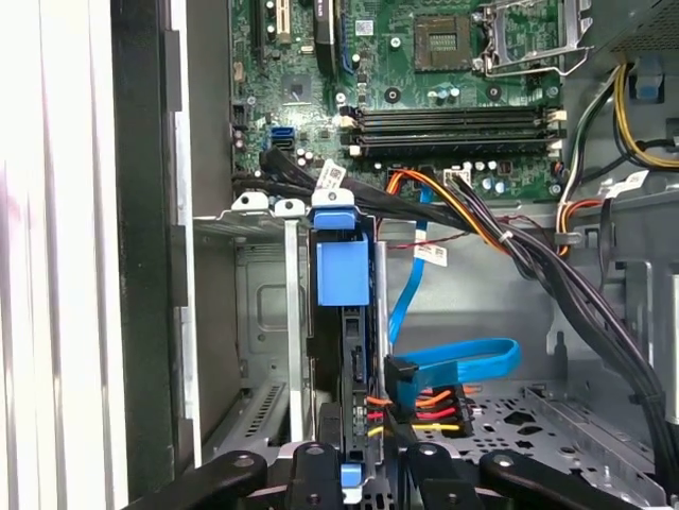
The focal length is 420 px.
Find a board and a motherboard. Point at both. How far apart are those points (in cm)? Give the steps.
Board: at (279, 90), depth ≈ 31.6 cm
Motherboard: at (371, 85), depth ≈ 31.5 cm
Offset in the image plane ≈ 7.0 cm
Depth offset = 31.6 - 31.5 = 0.1 cm
Distance = sqrt(offset in the image plane^2 + depth offset^2) = sqrt(7.0^2 + 0.1^2) = 7.0 cm
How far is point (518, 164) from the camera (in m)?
0.31
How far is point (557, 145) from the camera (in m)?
0.29
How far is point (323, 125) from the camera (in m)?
0.32
